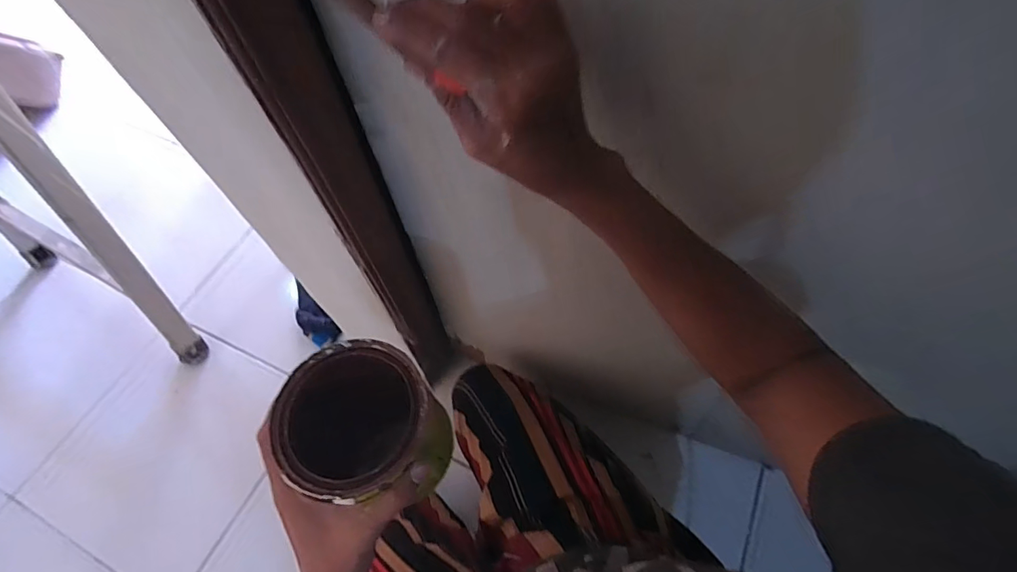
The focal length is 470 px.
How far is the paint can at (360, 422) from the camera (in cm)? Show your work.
Opposite edges: (267, 421), (450, 421)
Actual size ≈ 13.9 cm
Apparent size = 450 - 267 = 183 px
Distance from the camera = focal length * actual size / apparent size = 470 * 13.9 / 183 = 35.7 cm
